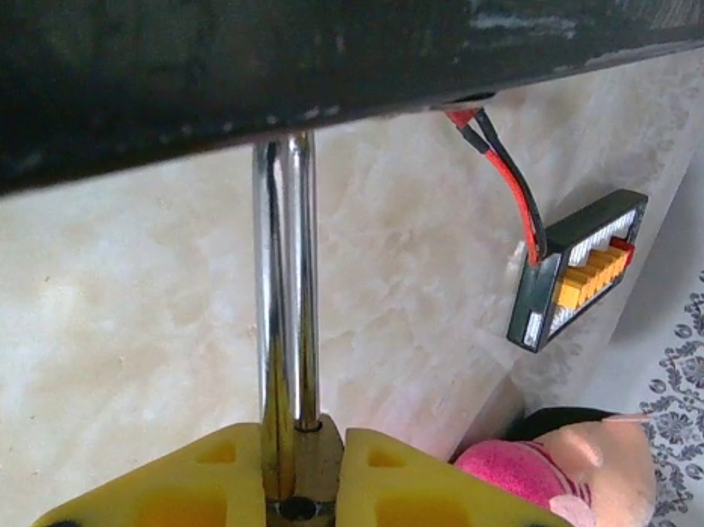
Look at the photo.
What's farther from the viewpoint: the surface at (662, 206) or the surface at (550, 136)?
surface at (662, 206)
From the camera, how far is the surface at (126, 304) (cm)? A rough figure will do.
14
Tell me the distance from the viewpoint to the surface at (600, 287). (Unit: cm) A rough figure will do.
37
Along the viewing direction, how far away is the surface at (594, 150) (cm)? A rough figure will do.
36
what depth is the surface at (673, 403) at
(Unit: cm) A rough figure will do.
62
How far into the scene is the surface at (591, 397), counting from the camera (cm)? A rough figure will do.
65
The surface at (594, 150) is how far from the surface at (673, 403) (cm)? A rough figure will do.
37
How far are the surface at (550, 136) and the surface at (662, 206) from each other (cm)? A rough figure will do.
31
